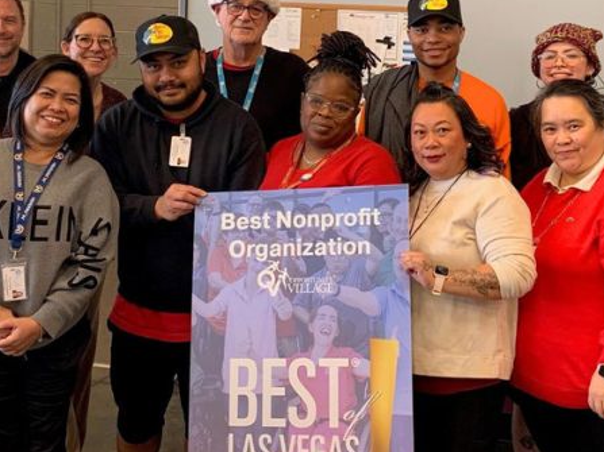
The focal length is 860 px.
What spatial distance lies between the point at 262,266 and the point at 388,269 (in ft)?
1.11

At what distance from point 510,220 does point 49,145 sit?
4.30 feet

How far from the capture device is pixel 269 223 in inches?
90.5

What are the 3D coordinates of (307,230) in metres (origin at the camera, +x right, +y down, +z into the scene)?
(0.01, 0.01, 2.26)

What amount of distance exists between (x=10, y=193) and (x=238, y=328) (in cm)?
74

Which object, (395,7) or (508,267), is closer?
(508,267)

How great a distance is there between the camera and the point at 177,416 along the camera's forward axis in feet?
14.0

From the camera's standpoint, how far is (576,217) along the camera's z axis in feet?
7.29

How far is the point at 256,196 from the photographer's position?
91.3 inches

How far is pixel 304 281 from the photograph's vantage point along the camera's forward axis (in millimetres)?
2252

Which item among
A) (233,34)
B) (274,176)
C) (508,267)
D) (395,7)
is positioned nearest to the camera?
(508,267)

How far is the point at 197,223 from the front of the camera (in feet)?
7.79

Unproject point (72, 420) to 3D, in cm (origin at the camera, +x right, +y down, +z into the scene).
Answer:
(-81, 69, 307)

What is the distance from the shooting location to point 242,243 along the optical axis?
2315 mm

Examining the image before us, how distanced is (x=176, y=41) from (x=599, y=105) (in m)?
1.20

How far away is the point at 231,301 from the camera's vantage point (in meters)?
2.30

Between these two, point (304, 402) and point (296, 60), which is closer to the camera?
point (304, 402)

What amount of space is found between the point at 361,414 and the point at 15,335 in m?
0.95

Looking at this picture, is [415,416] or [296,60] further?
[296,60]

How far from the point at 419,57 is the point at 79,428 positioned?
72.2 inches

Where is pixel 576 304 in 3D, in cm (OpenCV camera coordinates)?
(72, 21, 221)

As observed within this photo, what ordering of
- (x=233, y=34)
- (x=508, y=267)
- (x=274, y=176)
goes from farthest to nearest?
(x=233, y=34) → (x=274, y=176) → (x=508, y=267)

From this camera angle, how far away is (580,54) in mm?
3079
